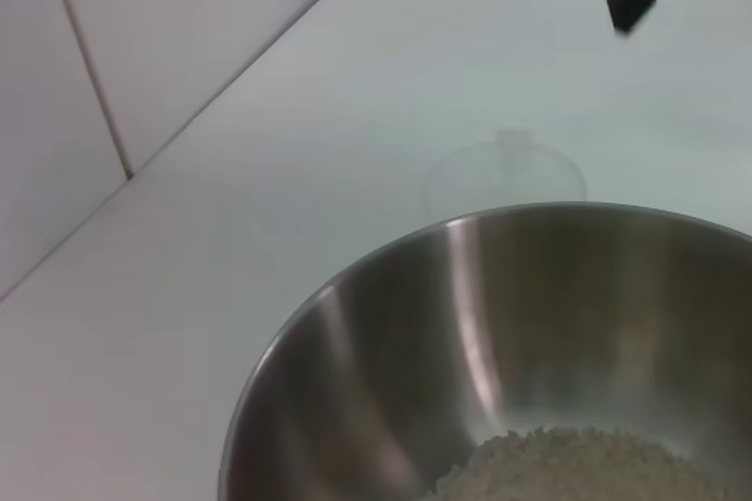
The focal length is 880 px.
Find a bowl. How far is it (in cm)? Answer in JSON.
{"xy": [478, 319], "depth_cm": 35.3}
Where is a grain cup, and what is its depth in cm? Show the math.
Position in the image: (504, 174)
Edges: (423, 183), (571, 160)
Span in pixels = √((571 − 423)² + (183 − 160)²) = 150 px
Real span ≈ 8.6 cm
Distance from the camera = focal length × real span ÷ span in pixels = 880 × 8.6 ÷ 150 = 50.5 cm
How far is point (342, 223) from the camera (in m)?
0.480
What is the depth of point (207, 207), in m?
0.495
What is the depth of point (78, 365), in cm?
41.4
